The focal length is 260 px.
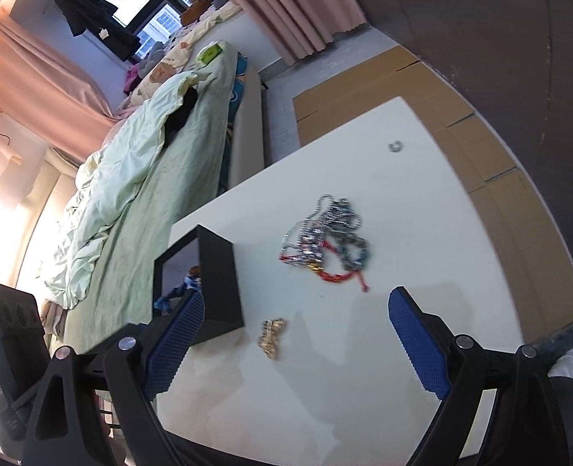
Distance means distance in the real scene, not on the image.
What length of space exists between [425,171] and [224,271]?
0.239 meters

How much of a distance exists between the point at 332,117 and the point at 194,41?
1135 mm

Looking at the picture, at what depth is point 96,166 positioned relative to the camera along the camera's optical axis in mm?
1246

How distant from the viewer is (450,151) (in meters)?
0.642

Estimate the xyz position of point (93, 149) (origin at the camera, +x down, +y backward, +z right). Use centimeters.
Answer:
(-73.6, -176.3, -179.1)

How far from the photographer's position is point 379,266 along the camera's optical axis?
0.206 m

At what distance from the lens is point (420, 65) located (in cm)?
84.2

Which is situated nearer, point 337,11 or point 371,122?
point 371,122

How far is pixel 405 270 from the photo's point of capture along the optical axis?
0.626ft

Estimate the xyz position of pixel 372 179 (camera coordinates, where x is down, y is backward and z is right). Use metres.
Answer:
(-0.054, -0.246, 0.087)

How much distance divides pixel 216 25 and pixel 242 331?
68.67 inches

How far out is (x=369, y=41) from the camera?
1.143m

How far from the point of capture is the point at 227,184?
2.419 feet

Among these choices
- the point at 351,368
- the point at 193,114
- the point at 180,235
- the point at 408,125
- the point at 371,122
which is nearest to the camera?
the point at 351,368

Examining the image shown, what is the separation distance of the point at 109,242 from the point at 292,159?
776mm

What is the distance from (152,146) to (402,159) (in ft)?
2.564

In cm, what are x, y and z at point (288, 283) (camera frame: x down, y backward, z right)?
(5.1, -25.7, 0.2)

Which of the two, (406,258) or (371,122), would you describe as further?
(371,122)

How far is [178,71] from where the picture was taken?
1.427 metres

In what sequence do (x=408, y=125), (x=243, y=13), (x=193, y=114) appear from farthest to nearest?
(x=243, y=13) > (x=193, y=114) > (x=408, y=125)

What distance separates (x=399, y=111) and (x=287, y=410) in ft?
1.106

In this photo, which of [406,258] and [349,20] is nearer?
[406,258]

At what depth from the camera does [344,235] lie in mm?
232
